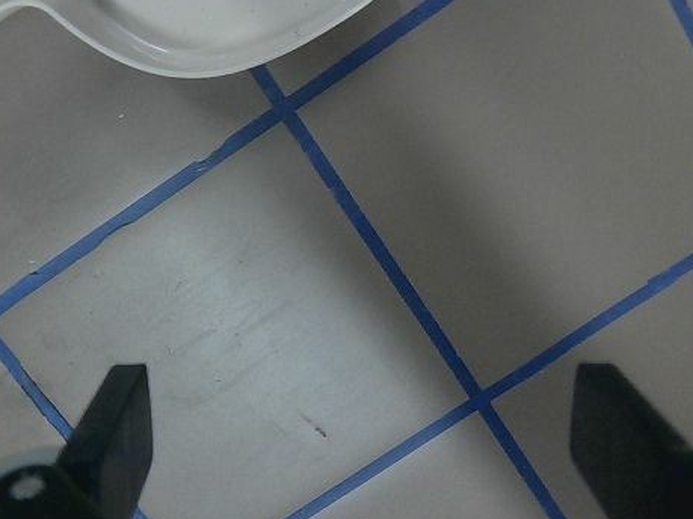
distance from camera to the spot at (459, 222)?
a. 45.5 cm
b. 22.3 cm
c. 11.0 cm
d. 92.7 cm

a

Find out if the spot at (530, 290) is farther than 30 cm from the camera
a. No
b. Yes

b

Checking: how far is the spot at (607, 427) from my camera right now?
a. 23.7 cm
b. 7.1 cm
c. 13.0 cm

c

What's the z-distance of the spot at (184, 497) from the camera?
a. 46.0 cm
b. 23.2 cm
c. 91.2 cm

a

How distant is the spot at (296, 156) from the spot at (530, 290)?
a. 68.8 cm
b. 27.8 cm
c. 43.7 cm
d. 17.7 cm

d

